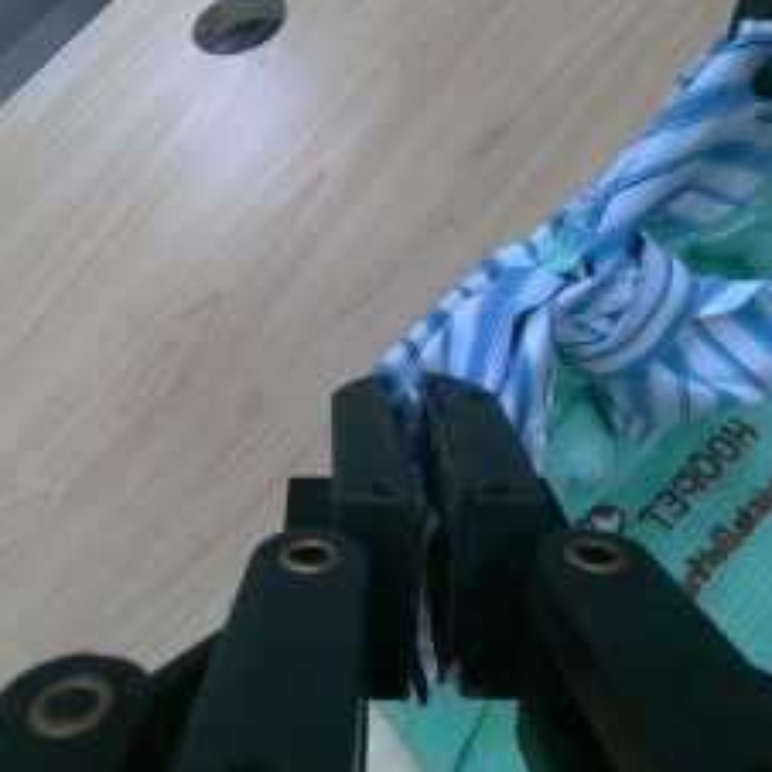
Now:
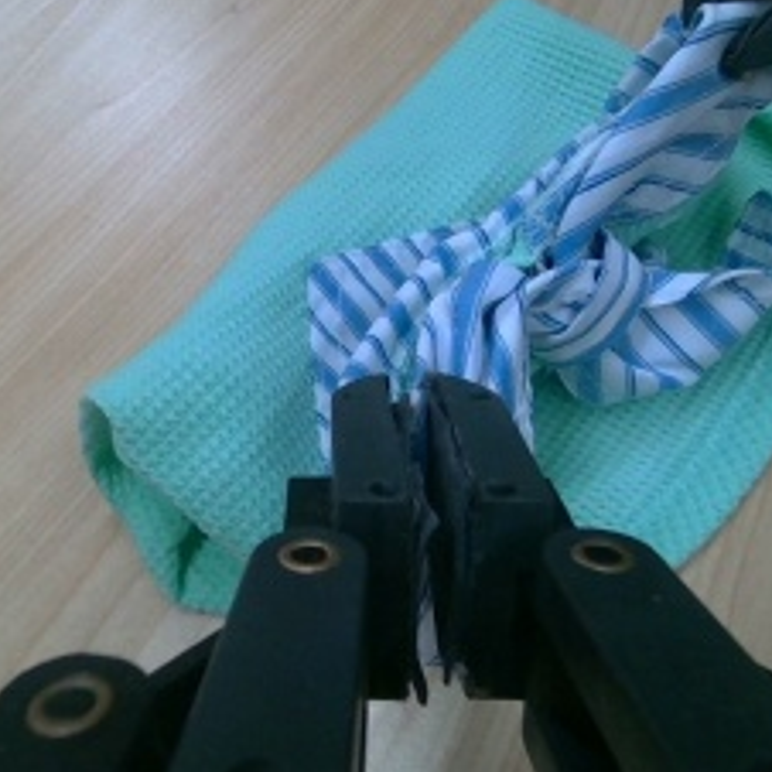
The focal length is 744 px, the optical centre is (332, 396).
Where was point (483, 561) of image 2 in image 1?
on the gripper
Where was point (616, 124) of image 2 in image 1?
moved
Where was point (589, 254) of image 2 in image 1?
moved
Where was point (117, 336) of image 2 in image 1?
hidden
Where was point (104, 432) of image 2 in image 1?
hidden
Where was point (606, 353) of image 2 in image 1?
moved
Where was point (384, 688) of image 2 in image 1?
on the gripper
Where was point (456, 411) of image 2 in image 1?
on the gripper
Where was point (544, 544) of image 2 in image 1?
on the gripper
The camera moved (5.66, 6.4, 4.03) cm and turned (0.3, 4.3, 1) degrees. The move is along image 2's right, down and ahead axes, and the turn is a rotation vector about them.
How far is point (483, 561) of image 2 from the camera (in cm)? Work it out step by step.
Same point in image 1: it moves with the camera, so can't triangulate
Estimated depth ≈ 7.6 cm
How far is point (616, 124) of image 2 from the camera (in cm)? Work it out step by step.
Same point in image 1: it moved, so can't triangulate
Estimated depth ≈ 12.9 cm
